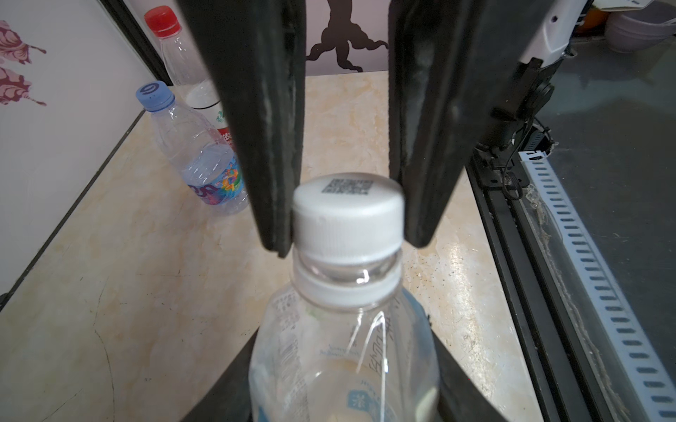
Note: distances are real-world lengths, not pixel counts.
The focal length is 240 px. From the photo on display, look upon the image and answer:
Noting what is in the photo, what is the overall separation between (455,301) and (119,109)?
2.566 feet

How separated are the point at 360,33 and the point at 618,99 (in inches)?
21.39

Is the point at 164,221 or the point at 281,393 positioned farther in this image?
the point at 164,221

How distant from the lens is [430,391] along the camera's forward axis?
66 millimetres

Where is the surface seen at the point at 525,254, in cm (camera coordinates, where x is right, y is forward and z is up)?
(24.9, 31.9, -6.7)

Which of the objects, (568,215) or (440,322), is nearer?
(440,322)

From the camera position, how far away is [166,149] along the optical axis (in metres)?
0.286

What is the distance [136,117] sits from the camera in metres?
0.592

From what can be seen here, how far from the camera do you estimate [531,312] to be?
0.281 metres

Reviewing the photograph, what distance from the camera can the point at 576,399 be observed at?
0.783ft

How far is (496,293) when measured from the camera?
29.5cm

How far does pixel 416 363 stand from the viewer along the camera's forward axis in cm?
6.9

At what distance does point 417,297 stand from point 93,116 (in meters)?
0.719

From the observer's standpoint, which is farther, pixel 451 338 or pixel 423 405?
pixel 451 338

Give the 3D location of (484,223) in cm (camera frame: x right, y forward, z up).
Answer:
(21.2, 34.7, -2.9)

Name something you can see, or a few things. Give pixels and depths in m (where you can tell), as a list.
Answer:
- white cap (347, 215): 0.058 m
- bottle (330, 364)

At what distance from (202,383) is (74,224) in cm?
37.3

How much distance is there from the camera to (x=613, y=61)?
0.507 m
